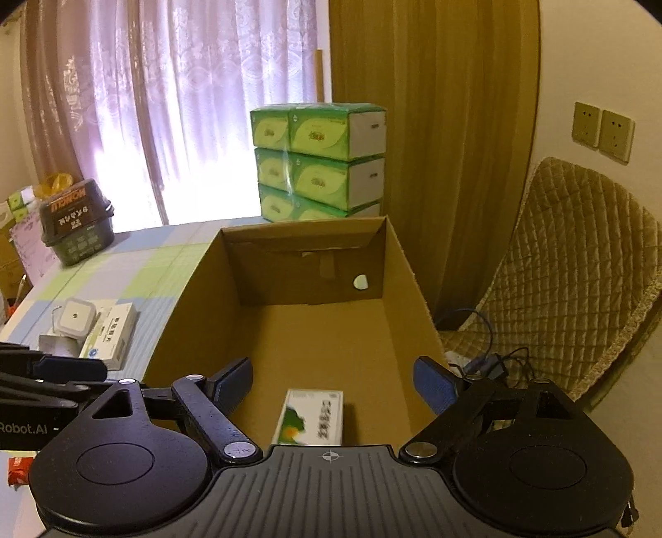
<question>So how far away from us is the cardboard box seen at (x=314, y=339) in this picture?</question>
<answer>38.4 cm</answer>
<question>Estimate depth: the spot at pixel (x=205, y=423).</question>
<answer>6.5 cm</answer>
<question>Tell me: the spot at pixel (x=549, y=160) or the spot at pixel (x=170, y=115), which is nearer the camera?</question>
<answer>The spot at pixel (x=549, y=160)</answer>
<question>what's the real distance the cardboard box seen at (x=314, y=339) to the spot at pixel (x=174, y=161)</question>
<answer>137.7 cm</answer>
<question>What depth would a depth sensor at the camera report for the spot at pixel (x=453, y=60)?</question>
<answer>48.0 cm</answer>
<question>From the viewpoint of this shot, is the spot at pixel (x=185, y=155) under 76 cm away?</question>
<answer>No</answer>
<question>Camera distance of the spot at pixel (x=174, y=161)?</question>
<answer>131.3 cm</answer>
